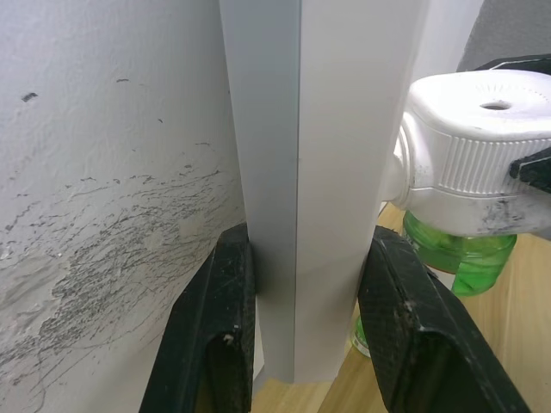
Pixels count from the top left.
Q1. Please report how much more distance separates the camera from point <182, 148> than from point <379, 341>. Write numbers in words.
A1. two inches

Q2. What is the distance between the camera and point <56, 94>? Write numbers in words.
A2. three inches

Q3. Depth-wise, point <244, 158> or point <534, 297>: which comes first?
A3. point <244, 158>

Q4. Can you tell how much farther the camera is from point <185, 194> than from point <349, 139>? Write numbers in words.
A4. three inches

